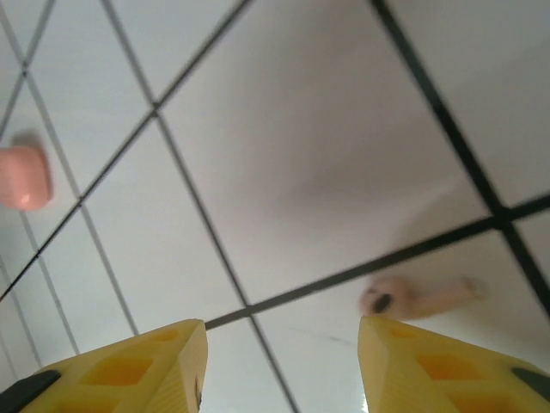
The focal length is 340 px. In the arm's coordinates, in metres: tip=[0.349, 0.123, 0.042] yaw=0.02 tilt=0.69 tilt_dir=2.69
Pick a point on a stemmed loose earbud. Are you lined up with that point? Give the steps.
Stemmed loose earbud: at (412, 297)
Spot straight below the gripper: (335, 294)
Offset right in the picture ~ 0.025 m
Offset up in the picture ~ 0.005 m
Picture right, in the arm's axes = (cos(yaw), sin(yaw)) = (cos(0.02), sin(0.02)) = (1.000, 0.020)
Picture up, in the arm's axes = (-sin(yaw), cos(yaw)) = (-0.020, 1.000)
Move = offset right * picture right + offset up * picture up = 0.025 * (1.000, 0.020) + 0.005 * (-0.020, 1.000) = (0.025, 0.005) m
Goal = tip + move = (0.349, 0.123) + (0.025, 0.005) = (0.374, 0.128) m
Length of the move = sqrt(0.025**2 + 0.005**2) = 0.025 m
Lined up (within 0.02 m)? 0.025 >= 0.02, so no
